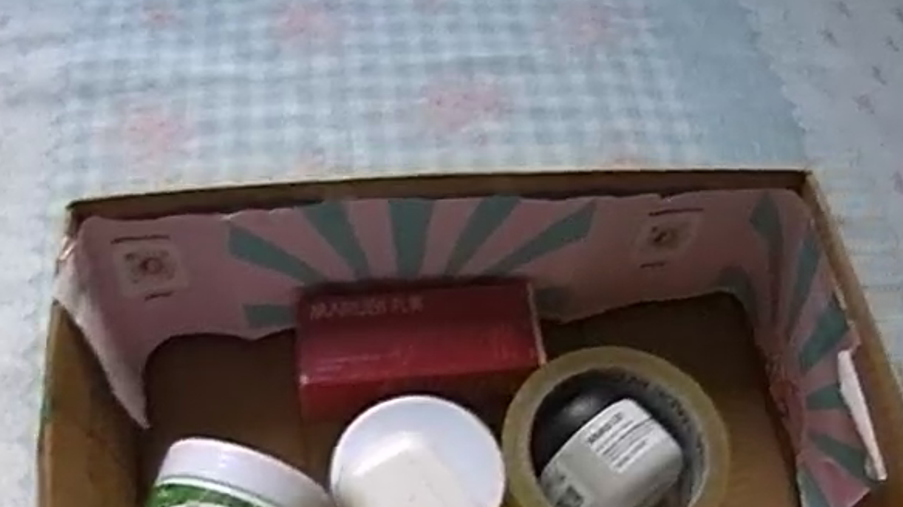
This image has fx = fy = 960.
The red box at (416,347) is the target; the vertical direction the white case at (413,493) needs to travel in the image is up.
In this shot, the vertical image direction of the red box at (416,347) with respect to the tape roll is up.
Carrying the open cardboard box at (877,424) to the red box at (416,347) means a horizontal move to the left in the frame.
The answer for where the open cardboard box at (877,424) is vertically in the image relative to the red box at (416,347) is down.
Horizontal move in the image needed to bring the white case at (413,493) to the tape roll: right.
